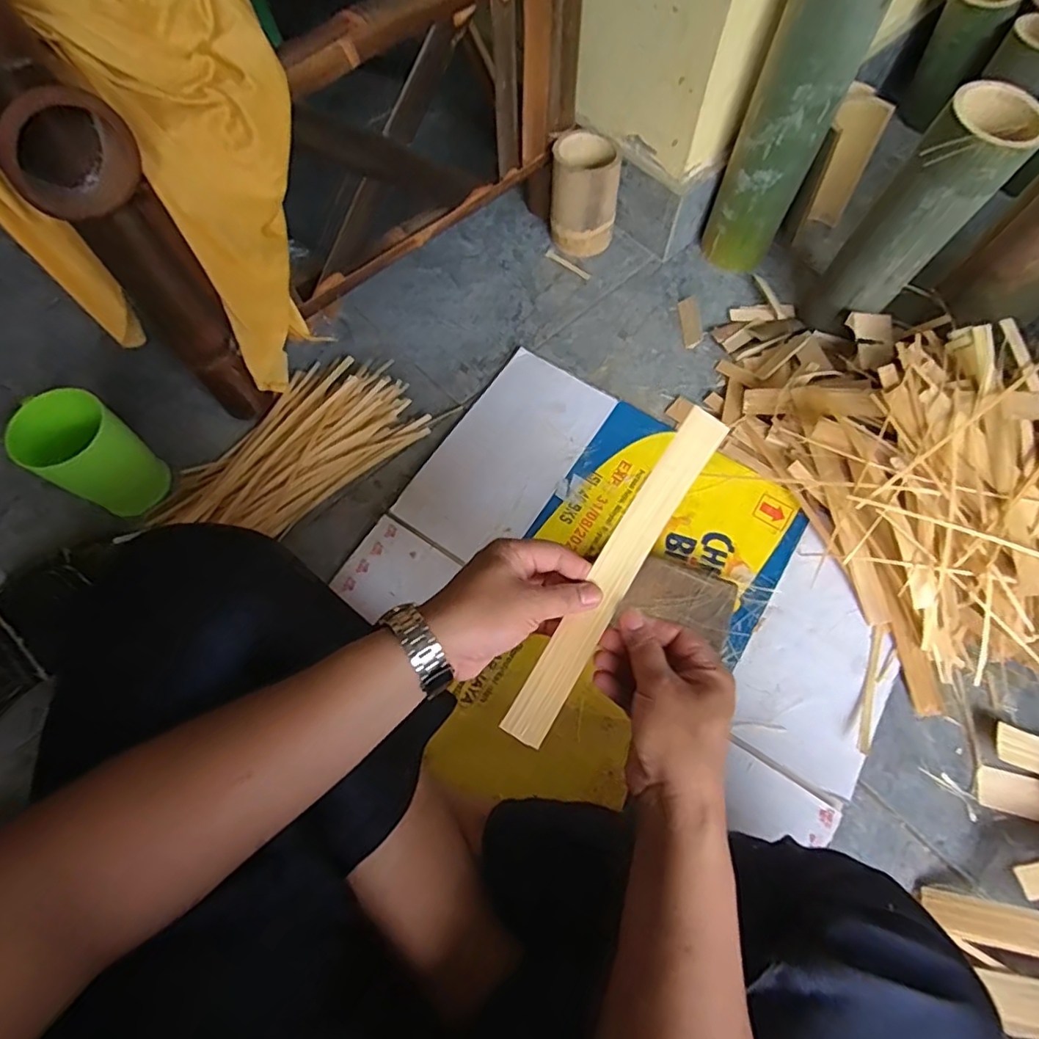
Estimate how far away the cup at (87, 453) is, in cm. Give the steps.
Endpoints: (15, 409), (168, 494)
True size: about 18.5 cm
Size in the image = sqrt((168 - 15)^2 + (494 - 409)^2) = 175 px
Focal length: about 580 px
Depth = focal length * true size / size in the image = 580 * 18.5 / 175 = 61.3 cm
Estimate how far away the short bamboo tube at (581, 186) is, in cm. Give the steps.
Endpoints: (586, 129), (581, 259)
True size: about 17.2 cm
Size in the image = sqrt((586 - 581)^2 + (259 - 129)^2) = 130 px
Depth = focal length * true size / size in the image = 580 * 17.2 / 130 = 76.7 cm
